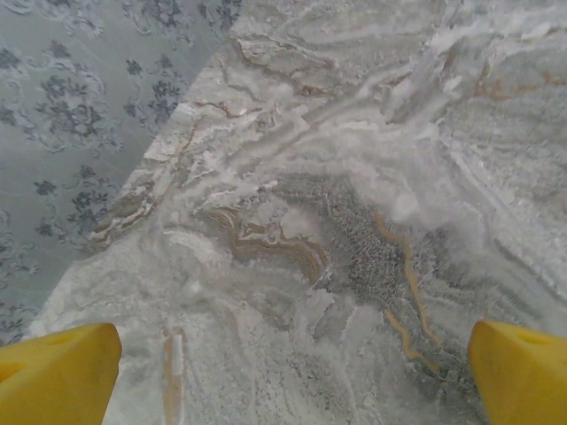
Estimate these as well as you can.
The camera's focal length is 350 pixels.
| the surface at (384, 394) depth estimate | 13.4 cm |
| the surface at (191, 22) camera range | 30.9 cm |
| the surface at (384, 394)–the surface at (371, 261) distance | 5.4 cm |
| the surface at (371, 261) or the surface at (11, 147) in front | The surface at (371, 261) |
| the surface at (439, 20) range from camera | 20.3 cm |
